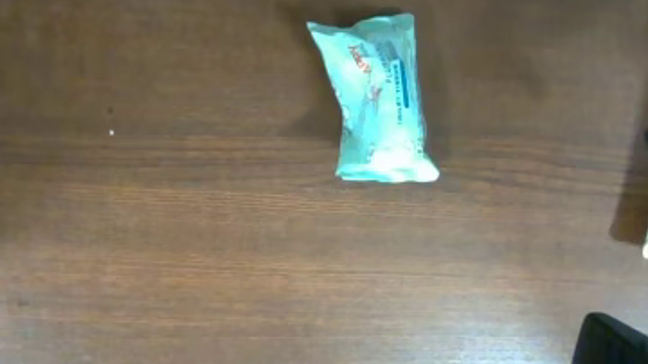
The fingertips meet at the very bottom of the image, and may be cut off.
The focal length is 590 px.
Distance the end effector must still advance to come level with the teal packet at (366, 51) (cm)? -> 31.5cm.
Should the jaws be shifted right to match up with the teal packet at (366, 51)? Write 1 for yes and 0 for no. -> 1
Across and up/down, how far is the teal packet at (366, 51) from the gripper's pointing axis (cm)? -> 5.1cm right, 4.7cm down.
